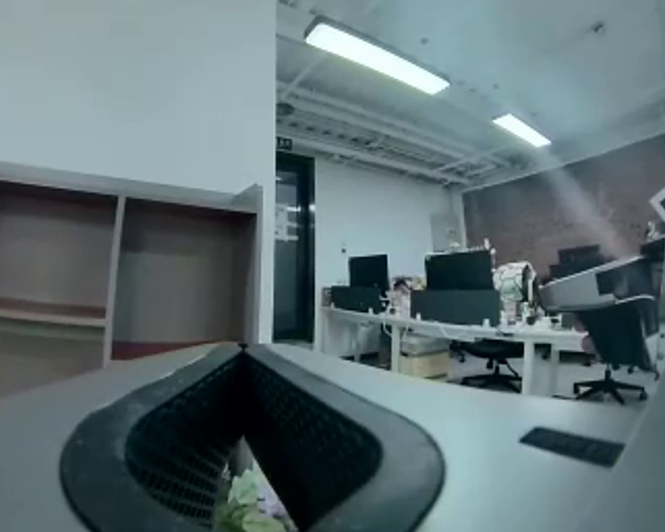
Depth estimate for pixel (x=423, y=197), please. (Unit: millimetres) 4934mm
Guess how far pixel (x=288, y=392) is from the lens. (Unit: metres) 0.090m
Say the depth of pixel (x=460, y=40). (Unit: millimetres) 2058mm
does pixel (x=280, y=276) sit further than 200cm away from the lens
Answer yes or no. yes
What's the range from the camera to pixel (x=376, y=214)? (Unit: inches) 171.9in
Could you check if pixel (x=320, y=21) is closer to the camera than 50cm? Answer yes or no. no
